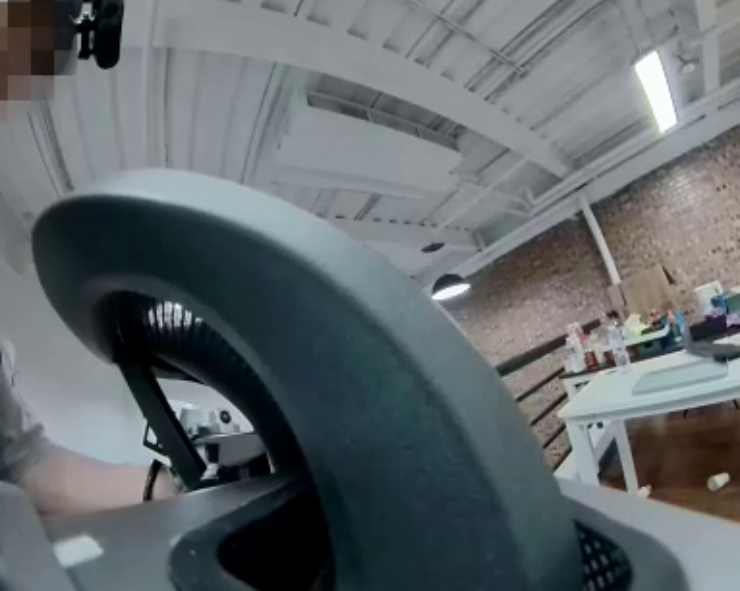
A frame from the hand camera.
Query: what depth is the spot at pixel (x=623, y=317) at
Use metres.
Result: 1.49 m
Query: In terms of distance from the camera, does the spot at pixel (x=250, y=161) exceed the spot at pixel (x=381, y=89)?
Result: yes
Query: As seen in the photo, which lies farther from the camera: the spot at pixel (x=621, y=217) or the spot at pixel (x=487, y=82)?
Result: the spot at pixel (x=621, y=217)
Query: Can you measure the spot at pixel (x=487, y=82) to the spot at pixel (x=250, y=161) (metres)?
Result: 1.95 m
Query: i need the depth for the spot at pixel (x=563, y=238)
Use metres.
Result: 3.40 m
